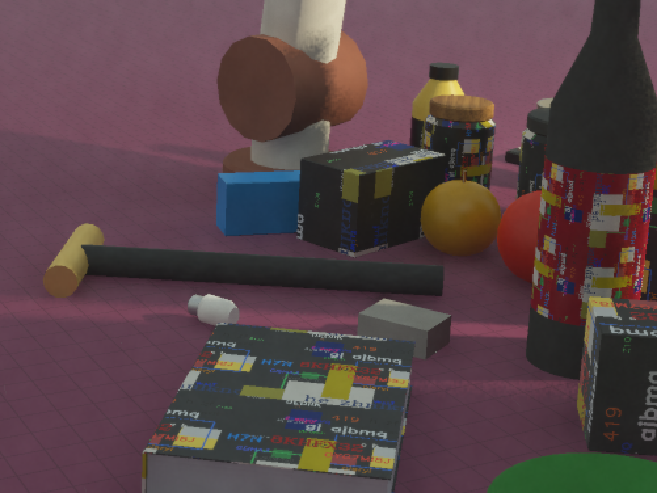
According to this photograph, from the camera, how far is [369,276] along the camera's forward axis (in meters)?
1.084

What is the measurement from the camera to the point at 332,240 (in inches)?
47.03

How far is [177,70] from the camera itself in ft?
6.420

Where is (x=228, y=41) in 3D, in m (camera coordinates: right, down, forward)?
(-0.164, -0.338, 2.217)

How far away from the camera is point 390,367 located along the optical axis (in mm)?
870

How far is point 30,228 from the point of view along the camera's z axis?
3.975 feet

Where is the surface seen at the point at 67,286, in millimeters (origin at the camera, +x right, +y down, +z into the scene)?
(-202, 31, 1048)

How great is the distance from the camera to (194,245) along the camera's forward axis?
119.0cm

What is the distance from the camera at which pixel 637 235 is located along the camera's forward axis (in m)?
0.928

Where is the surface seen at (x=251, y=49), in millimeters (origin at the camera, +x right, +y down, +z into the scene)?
(-74, -188, 1282)

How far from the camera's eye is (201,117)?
1673mm

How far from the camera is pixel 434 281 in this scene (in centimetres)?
108.4

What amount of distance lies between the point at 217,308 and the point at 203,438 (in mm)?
247
